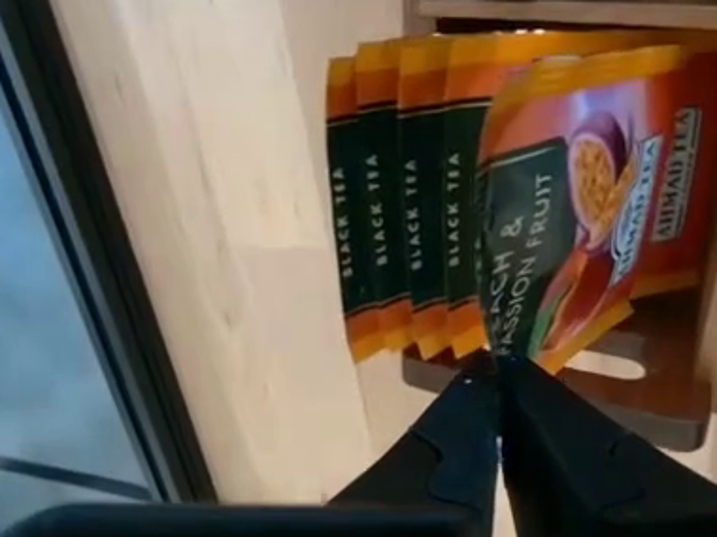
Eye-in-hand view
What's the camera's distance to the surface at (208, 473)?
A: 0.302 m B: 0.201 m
A: 0.302 m

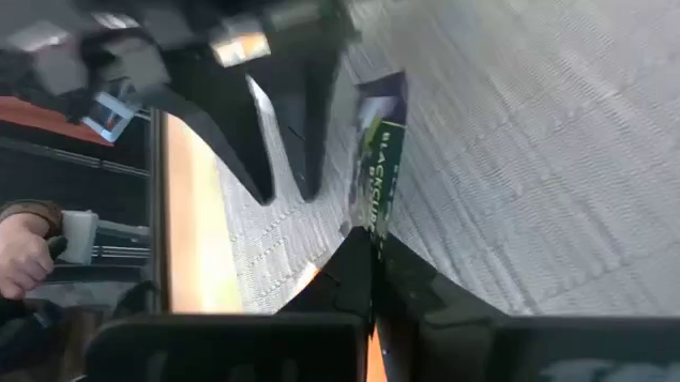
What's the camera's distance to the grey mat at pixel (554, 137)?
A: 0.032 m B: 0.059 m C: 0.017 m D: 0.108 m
D: 0.108 m

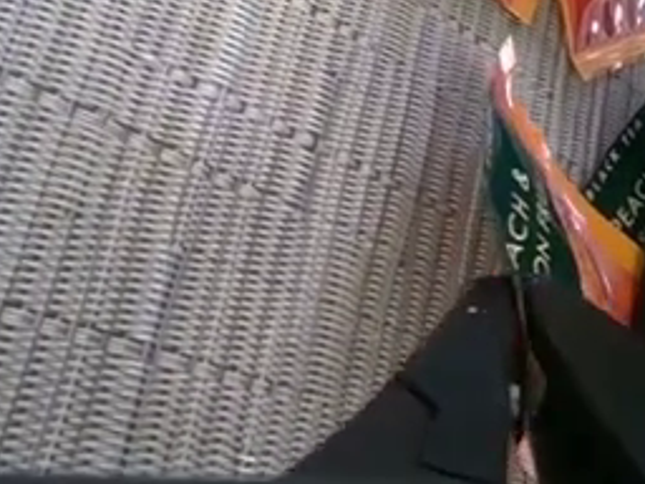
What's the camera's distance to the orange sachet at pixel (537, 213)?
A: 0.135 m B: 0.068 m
A: 0.135 m

